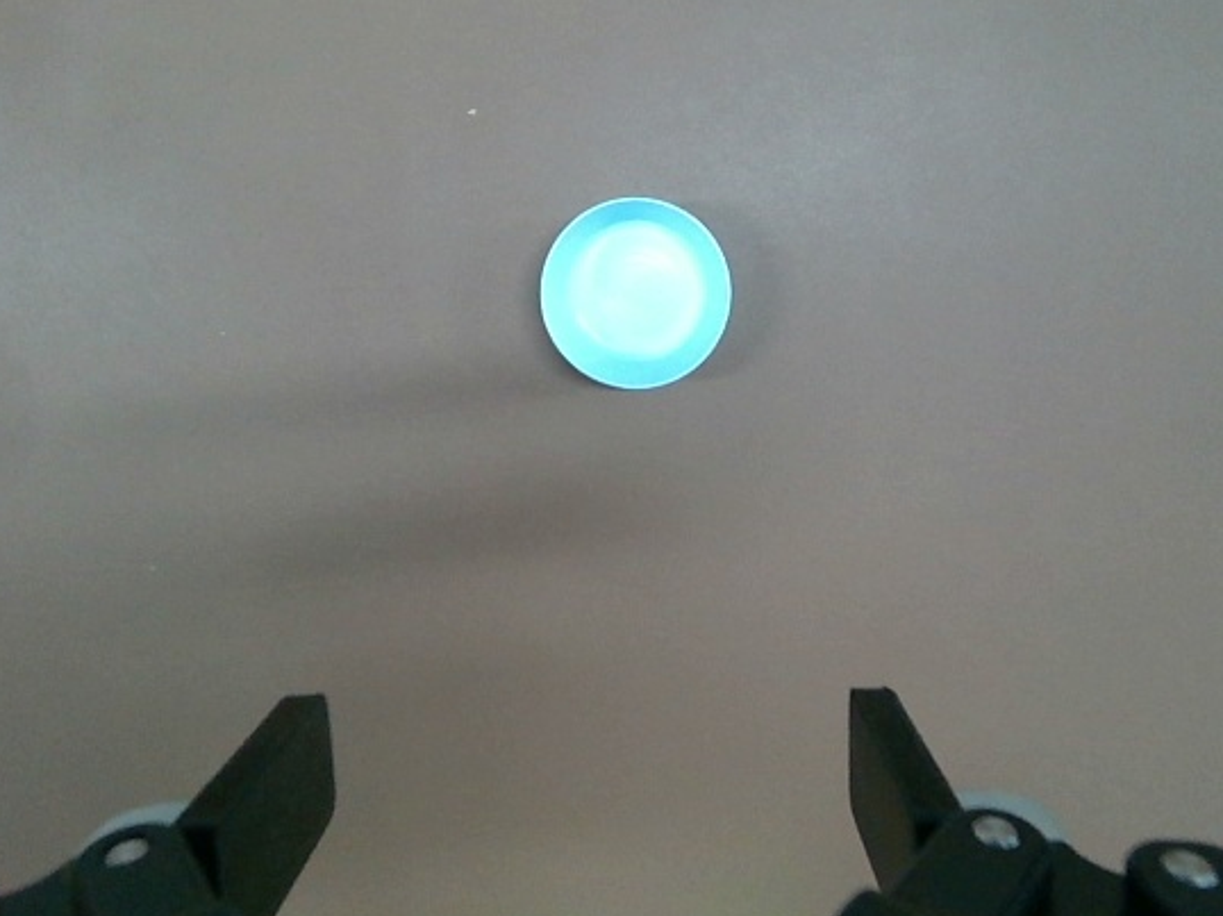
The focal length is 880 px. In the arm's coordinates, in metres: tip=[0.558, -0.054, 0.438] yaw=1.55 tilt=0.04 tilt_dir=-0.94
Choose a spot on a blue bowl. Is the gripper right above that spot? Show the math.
Blue bowl: pixel (635, 273)
Going straight down, the gripper lands at: (645, 388)
Gap right in the picture ≈ -0.007 m
Gap up in the picture ≈ 0.074 m
Picture right, in the arm's axes = (cos(yaw), sin(yaw)) = (cos(1.55), sin(1.55)) = (0.021, 1.000)
Picture up, in the arm's axes = (-sin(yaw), cos(yaw)) = (-1.000, 0.021)
Move = gap right · picture right + gap up · picture up = -0.007 · (0.021, 1.000) + 0.074 · (-1.000, 0.021) = (-0.074, -0.005) m
Goal = tip + move = (0.558, -0.054) + (-0.074, -0.005) = (0.484, -0.059) m
Length of the move = √((-0.074)² + (-0.005)²) = 0.074 m
Lined up (within 0.02 m)? 0.074 ≥ 0.02, so no
